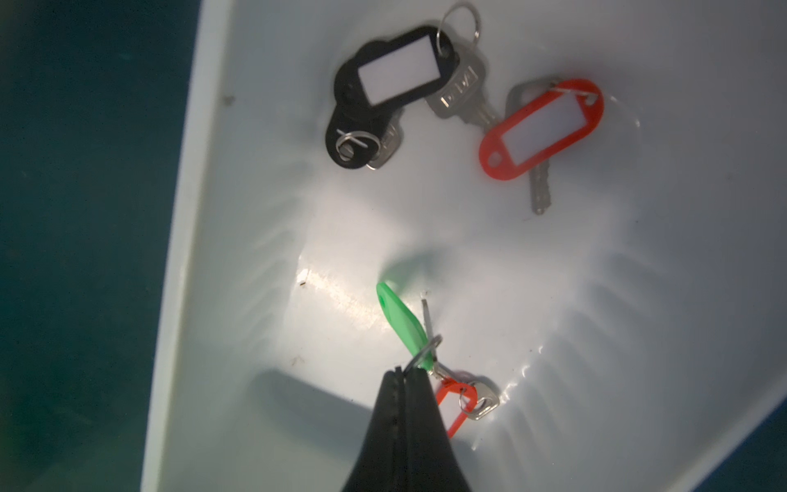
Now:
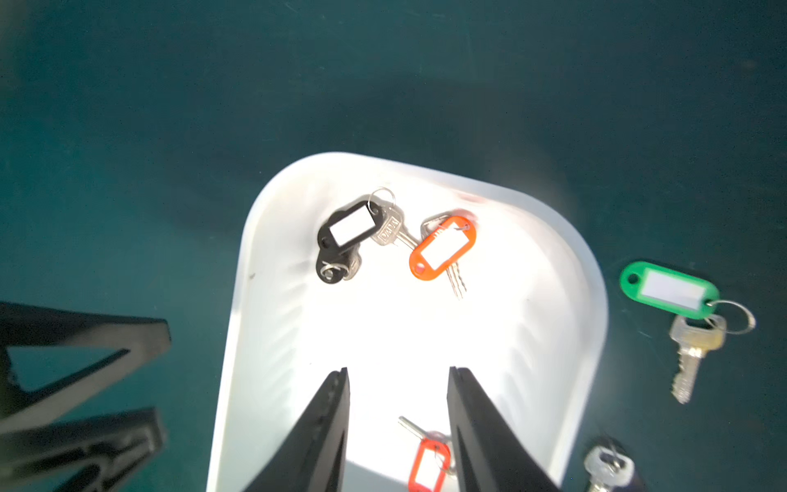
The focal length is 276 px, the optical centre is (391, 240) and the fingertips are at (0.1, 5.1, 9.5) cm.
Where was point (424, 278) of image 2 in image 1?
[498, 176]
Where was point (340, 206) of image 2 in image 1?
[381, 32]
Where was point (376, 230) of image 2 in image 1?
[440, 86]
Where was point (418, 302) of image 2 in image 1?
[475, 213]
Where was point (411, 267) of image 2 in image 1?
[480, 158]
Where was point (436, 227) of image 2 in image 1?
[537, 96]
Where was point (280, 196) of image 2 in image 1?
out of view
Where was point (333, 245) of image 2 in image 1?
[360, 101]
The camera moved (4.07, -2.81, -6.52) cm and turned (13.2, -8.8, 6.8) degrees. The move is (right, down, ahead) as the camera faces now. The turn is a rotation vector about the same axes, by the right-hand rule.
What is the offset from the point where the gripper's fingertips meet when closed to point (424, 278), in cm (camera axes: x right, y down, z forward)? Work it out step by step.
Match in image 1: (498, 176)
Lens distortion: small
With the camera's turn undone = (498, 176) rotated by (-13.2, 8.8, -6.8) degrees = (541, 223)
Shift in x = 541 - 424 = 117 px
Pixels from centre = 541 - 391 = 150 px
Depth = (focal length * move right - pixels from centre * move ahead) / shift = (276 * 4.07 - 150 * (-6.52)) / 117 = (1123.32 - (-978)) / 117 = 2101.32 / 117 = 18.0 cm
Right of the camera ≈ 2.2 cm
Down from the camera ≈ 2.3 cm
From the fingertips = (right, down, depth) - fingertips = (2.2, 2.3, 18.0) - (0.1, 5.1, 9.5) = (2.1, -2.8, 8.5) cm
If I closed now, would that point be between the fingertips? no
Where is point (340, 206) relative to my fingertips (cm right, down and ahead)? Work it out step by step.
Match in image 1: (381, 32)
Lens distortion: small
With the camera's turn undone = (381, 32) rotated by (-13.2, 8.8, -6.8) degrees = (404, 118)
Shift in y = 118 - 206 = -88 px
Pixels from centre = 118 - 240 = -122 px
Depth = (focal length * move down - pixels from centre * move ahead) / shift = (276 * (-2.81) - (-122) * (-6.52)) / (-88) = (-775.56 - 795.44) / (-88) = -1571 / (-88) = 17.9 cm
Right of the camera ≈ -3.3 cm
Down from the camera ≈ -2.0 cm
From the fingertips = (right, down, depth) - fingertips = (-3.3, -2.0, 17.9) - (0.1, 5.1, 9.5) = (-3.4, -7.1, 8.4) cm
If I closed now, would that point be between the fingertips? no
